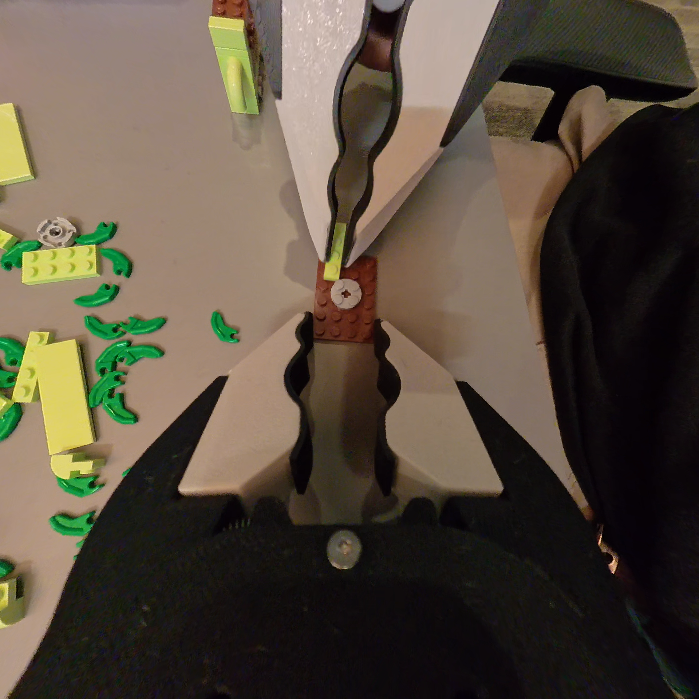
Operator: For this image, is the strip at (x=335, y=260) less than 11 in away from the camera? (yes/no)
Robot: Yes
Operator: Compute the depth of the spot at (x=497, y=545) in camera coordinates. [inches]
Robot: Its depth is about 2.1 in.
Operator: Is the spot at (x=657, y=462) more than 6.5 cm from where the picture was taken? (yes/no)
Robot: Yes
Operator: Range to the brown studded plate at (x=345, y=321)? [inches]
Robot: About 6.0 in.
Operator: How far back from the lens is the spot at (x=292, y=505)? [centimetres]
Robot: The camera is 13.3 cm from the spot at (x=292, y=505).
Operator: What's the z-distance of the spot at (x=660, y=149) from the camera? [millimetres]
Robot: Its depth is about 159 mm.
